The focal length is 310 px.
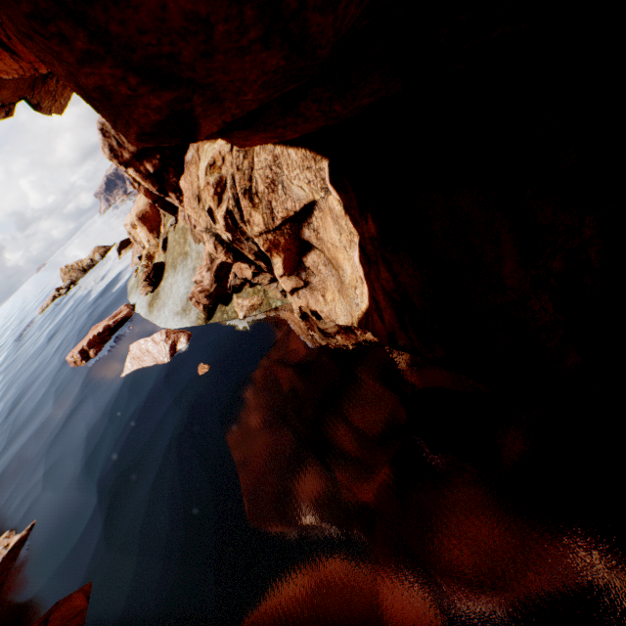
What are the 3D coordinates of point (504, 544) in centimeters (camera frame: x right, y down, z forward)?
(209, 253, 342)

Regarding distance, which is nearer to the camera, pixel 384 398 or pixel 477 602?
pixel 477 602

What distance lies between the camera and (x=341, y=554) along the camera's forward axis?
4.27 m

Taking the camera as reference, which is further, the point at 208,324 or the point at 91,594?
the point at 208,324

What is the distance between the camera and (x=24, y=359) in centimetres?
3053

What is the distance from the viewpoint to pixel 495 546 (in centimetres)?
345

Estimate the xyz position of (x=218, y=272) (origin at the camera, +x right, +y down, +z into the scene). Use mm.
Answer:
(-2985, -1284, 9898)

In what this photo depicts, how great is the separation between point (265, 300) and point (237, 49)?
7.34 m

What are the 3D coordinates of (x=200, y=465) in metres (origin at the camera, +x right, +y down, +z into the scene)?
(-2.53, 3.40, 7.00)

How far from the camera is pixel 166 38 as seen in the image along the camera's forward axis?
2176 mm

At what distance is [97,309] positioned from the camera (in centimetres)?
2456

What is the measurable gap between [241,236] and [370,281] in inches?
126

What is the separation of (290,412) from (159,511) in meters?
3.76

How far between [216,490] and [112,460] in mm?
5077

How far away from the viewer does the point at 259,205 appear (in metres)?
6.49

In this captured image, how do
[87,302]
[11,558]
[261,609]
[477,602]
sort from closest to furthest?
[477,602] → [261,609] → [11,558] → [87,302]

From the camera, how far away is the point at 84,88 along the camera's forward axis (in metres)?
2.59

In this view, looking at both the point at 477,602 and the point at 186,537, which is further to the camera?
the point at 186,537

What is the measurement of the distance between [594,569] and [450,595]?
55.4 inches

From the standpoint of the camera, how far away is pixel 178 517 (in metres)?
6.43

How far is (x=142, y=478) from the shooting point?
7941 millimetres

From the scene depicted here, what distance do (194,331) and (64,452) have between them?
6.72m

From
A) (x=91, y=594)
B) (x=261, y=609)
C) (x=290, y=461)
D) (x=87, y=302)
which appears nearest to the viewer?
(x=261, y=609)
